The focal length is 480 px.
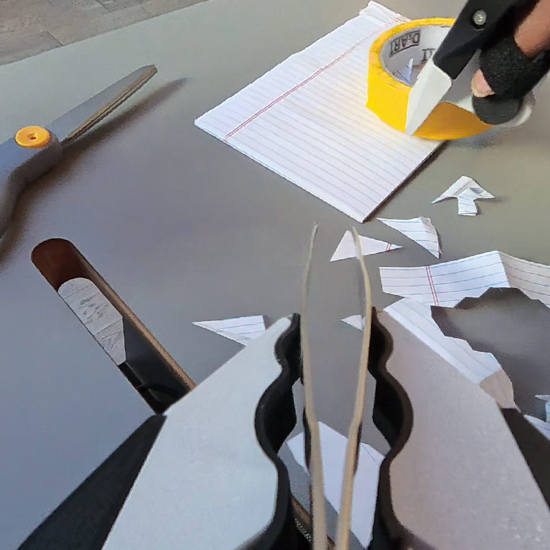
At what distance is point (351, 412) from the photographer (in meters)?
0.204

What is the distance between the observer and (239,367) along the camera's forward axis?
4.24 inches

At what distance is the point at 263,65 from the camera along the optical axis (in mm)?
374

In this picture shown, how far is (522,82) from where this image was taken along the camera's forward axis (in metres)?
0.244

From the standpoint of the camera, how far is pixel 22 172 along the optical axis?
0.943 ft

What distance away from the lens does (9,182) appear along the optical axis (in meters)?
0.280

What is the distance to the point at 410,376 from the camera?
99 mm
